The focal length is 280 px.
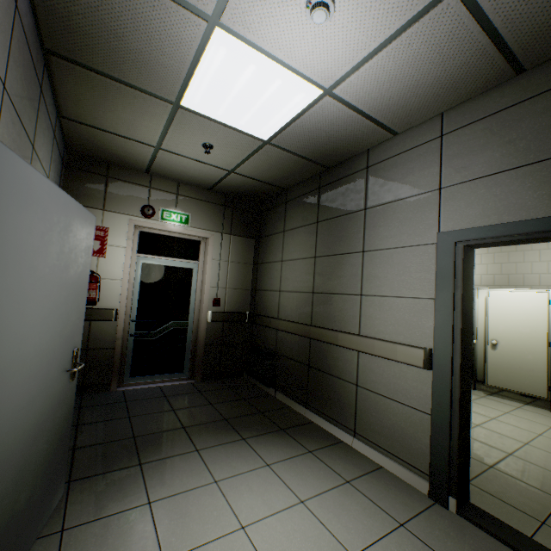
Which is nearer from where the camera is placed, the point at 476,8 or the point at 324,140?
the point at 476,8

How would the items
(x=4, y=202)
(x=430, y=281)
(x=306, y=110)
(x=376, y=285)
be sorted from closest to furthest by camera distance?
(x=4, y=202)
(x=430, y=281)
(x=306, y=110)
(x=376, y=285)

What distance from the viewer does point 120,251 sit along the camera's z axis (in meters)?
4.11

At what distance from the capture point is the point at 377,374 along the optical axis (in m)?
2.79

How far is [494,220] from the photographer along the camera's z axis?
6.82ft

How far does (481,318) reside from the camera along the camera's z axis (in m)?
5.32

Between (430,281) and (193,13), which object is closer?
(193,13)

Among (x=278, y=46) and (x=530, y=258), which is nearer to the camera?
(x=278, y=46)

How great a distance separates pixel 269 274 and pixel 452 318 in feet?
9.73

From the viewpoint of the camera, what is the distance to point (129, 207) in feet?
13.7

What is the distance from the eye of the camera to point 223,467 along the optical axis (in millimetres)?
2436

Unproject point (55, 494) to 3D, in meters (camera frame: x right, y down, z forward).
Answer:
(-1.46, 1.45, 1.83)

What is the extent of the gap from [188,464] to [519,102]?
393 centimetres

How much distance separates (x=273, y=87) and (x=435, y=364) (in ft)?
8.83

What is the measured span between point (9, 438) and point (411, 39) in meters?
3.16

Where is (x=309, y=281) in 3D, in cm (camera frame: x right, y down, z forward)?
(47, 9, 383)

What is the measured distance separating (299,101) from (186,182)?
269cm

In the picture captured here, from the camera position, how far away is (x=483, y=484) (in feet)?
8.09

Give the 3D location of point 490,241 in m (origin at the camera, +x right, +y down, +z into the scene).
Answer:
(1.62, -0.26, 2.08)

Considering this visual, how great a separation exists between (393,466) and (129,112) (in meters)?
4.28

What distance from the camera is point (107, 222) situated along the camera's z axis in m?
4.02

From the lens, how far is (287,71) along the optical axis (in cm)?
215

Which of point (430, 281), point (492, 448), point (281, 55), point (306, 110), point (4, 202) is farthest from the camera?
point (492, 448)
